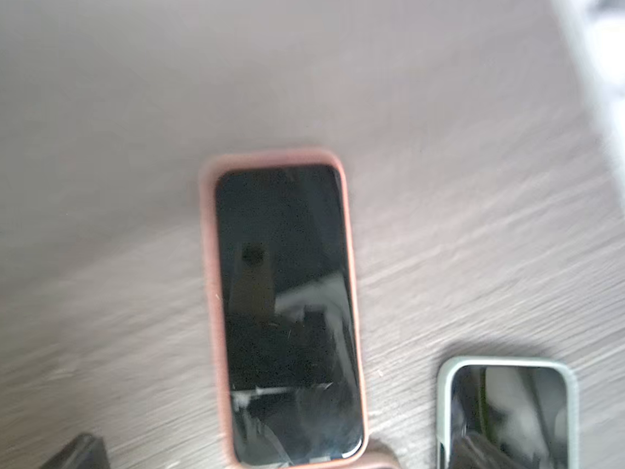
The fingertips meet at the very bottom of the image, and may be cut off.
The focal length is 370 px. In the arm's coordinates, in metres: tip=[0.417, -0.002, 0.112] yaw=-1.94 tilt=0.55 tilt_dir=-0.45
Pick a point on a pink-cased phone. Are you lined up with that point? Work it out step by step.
Pink-cased phone: at (283, 307)
Where the gripper would land: (285, 361)
Error right in the picture ≈ -0.001 m
Error up in the picture ≈ 0.025 m
Picture right, in the arm's axes = (cos(yaw), sin(yaw)) = (cos(-1.94), sin(-1.94)) = (-0.361, -0.933)
Picture up, in the arm's axes = (-sin(yaw), cos(yaw)) = (0.933, -0.361)
Move = error right × picture right + error up × picture up = -0.001 × (-0.361, -0.933) + 0.025 × (0.933, -0.361) = (0.024, -0.008) m
New position = tip + move = (0.417, -0.002) + (0.024, -0.008) = (0.441, -0.010) m
Distance to move = √(0.024² + (-0.008)²) = 0.025 m
Lined up (within 0.02 m)? 0.025 ≥ 0.02, so no
